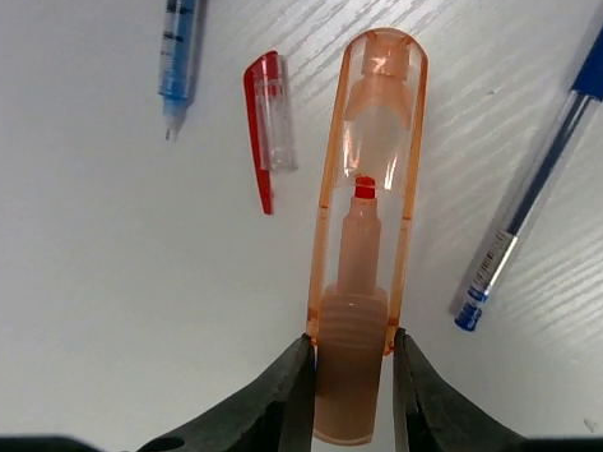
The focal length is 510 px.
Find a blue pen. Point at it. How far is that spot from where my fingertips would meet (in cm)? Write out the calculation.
Where the fingertips would meet: at (354, 349), depth ~ 14.9 cm
Blue pen: at (179, 56), depth ~ 16.0 cm
Ahead = object depth - fingertip depth = 16.0 - 14.9 = 1.1 cm
Right of the fingertips ~ -5.7 cm
Down from the fingertips ~ -9.2 cm
Total distance = sqrt(ahead**2 + right**2 + down**2) = sqrt(1.1**2 + (-5.7)**2 + (-9.2)**2) = 10.9 cm
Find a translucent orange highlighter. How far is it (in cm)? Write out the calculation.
Position in the image: (374, 146)
Edges: (336, 444), (388, 29)
Span in pixels = sqrt((388 - 336)**2 + (444 - 29)**2) = 418 px
Physical span ~ 12.0 cm
Distance from the camera = focal length * physical span / span in pixels = 510 * 12.0 / 418 = 14.6 cm
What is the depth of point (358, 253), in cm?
14.2
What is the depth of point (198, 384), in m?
0.20
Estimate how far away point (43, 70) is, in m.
0.17
